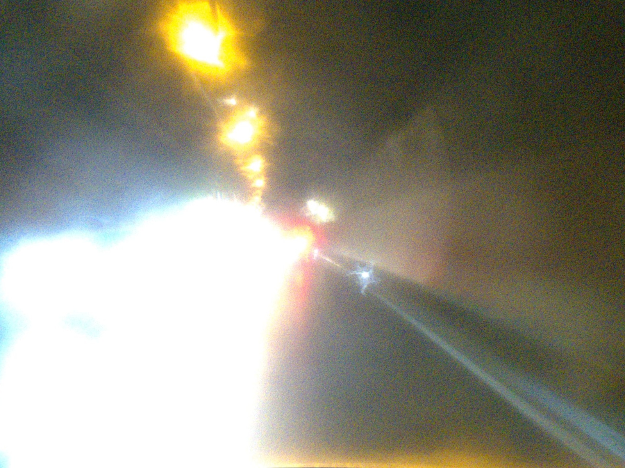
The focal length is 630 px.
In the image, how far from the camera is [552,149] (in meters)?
9.20

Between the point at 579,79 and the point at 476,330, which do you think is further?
the point at 476,330

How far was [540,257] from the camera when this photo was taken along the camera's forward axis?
32.1 ft

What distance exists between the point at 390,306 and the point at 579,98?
651 centimetres

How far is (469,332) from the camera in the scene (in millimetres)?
8790

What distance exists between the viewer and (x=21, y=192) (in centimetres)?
1553

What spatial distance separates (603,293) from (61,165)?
1452cm

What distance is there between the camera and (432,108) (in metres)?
15.4

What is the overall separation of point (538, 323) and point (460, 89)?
5.47 meters

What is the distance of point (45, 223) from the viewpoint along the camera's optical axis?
1658 centimetres

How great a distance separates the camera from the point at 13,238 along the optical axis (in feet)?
47.8

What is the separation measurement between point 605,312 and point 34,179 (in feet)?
44.6

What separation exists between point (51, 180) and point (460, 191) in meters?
11.0

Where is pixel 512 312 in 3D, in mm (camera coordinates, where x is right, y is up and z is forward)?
(3356, -1254, 10583)

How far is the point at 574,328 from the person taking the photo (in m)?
8.21

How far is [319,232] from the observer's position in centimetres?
2872

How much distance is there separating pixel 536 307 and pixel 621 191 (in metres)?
2.70

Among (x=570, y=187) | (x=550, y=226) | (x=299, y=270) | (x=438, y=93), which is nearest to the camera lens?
(x=570, y=187)

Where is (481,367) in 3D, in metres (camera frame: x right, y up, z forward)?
(2.00, -1.50, 7.43)

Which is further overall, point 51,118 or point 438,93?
point 51,118

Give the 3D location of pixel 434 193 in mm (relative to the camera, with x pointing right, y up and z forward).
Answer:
(3293, 1040, 16989)

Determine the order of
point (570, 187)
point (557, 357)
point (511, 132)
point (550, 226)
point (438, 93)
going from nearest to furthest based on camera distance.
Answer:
point (557, 357), point (570, 187), point (550, 226), point (511, 132), point (438, 93)

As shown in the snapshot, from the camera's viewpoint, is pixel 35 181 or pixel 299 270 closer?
pixel 35 181
